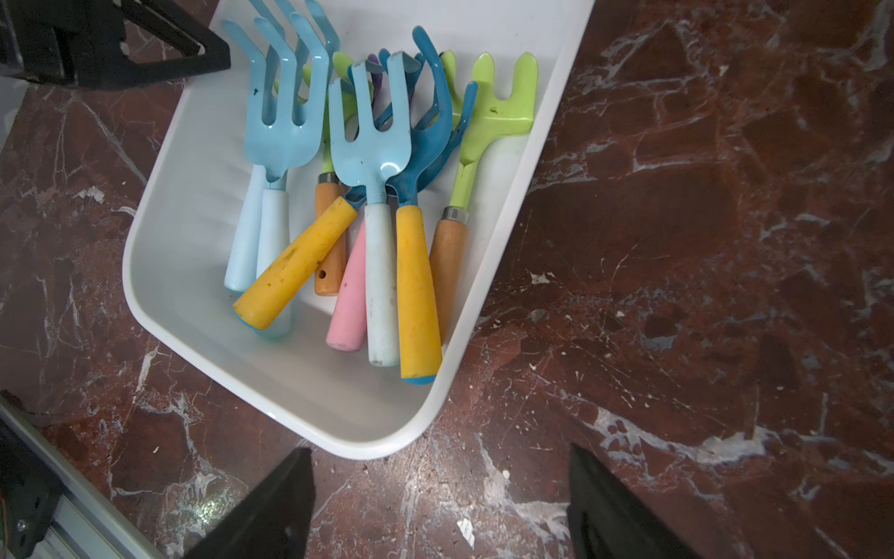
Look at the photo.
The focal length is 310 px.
- forward gap from fingertips along the tool axis to the yellow handle seen at (274,288): 119mm
- forward gap from fingertips along the tool axis to the pink handle seen at (346,334): 115mm
- the yellow handle seen at (274,288) lateral position vs fingertips: left by 108mm
- the pink handle seen at (346,334) lateral offset from jaws: left by 64mm
